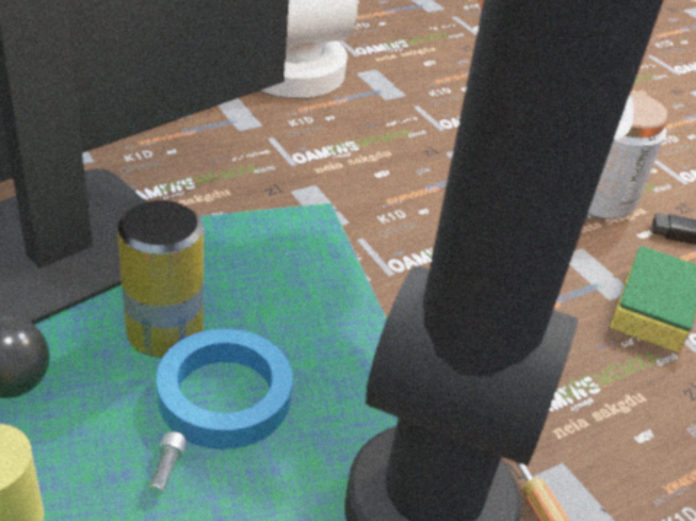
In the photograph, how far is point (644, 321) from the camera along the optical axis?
0.801m

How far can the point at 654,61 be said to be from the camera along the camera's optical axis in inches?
50.11

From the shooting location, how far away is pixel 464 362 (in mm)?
488

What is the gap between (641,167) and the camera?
0.913 meters

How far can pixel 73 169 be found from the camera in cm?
75.5

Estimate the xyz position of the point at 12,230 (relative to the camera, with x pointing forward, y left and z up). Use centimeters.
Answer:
(82.5, 32.0, 2.9)

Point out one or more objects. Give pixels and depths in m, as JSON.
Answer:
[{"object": "plug", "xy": [679, 228], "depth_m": 0.929}, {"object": "ball", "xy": [6, 357], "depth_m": 0.644}, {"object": "can", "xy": [162, 275], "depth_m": 0.670}]

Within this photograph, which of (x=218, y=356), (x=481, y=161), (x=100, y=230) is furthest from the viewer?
(x=100, y=230)

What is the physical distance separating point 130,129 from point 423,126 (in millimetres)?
393

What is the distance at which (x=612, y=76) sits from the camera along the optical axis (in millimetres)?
364

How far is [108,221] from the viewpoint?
85.0cm

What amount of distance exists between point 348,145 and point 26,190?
1.317ft

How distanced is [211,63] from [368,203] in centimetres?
22.2

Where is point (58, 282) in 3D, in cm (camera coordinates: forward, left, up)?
(77.6, 25.9, -1.9)

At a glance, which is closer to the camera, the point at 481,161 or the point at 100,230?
the point at 481,161

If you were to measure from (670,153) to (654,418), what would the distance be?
449 mm

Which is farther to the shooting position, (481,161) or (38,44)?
(38,44)

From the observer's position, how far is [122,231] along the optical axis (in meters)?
0.666
